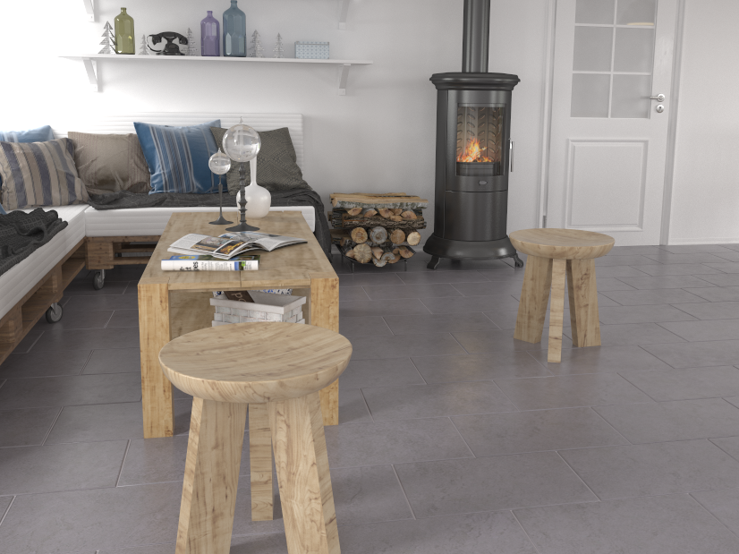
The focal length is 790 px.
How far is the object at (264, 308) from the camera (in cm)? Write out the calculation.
Endpoints: (210, 303), (306, 299)
Actual size ≈ 32.6 cm
Size in pixels = √((306 − 210)² + (303 − 299)²) = 96 px
Depth = focal length × actual size / size in pixels = 790 × 32.6 / 96 = 268.3 cm
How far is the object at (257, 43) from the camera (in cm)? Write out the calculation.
Endpoints: (255, 29), (255, 57)
Actual size ≈ 17.0 cm
Size in pixels = 57 − 29 = 28 px
Depth = focal length × actual size / size in pixels = 790 × 17.0 / 28 = 479.6 cm
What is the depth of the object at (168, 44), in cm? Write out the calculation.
Endpoints: (147, 42), (188, 44)
Actual size ≈ 23.8 cm
Size in pixels = √((188 − 147)² + (44 − 42)²) = 41 px
Depth = focal length × actual size / size in pixels = 790 × 23.8 / 41 = 458.6 cm
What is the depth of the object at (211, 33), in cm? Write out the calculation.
Endpoints: (210, 10), (210, 56)
Actual size ≈ 27.2 cm
Size in pixels = 56 − 10 = 46 px
Depth = focal length × actual size / size in pixels = 790 × 27.2 / 46 = 467.1 cm
